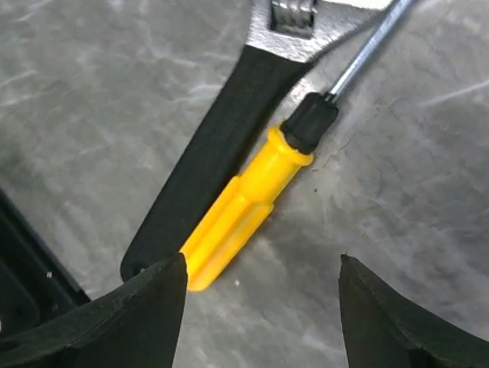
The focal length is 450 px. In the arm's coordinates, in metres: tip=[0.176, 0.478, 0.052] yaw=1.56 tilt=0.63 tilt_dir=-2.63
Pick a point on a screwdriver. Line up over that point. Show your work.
Screwdriver: pixel (246, 201)
Where the gripper would land: (296, 226)
Gap right in the picture ≈ -0.014 m
Gap up in the picture ≈ 0.014 m
Picture right, in the arm's axes = (cos(yaw), sin(yaw)) = (cos(1.56), sin(1.56)) = (0.011, 1.000)
Picture up, in the arm's axes = (-sin(yaw), cos(yaw)) = (-1.000, 0.011)
Move = gap right × picture right + gap up × picture up = -0.014 × (0.011, 1.000) + 0.014 × (-1.000, 0.011) = (-0.014, -0.014) m
Goal = tip + move = (0.176, 0.478) + (-0.014, -0.014) = (0.162, 0.464) m
Distance to move = √((-0.014)² + (-0.014)²) = 0.01980 m
Lined up to begin with (within 0.02 m)? 0.01980 < 0.02, so yes
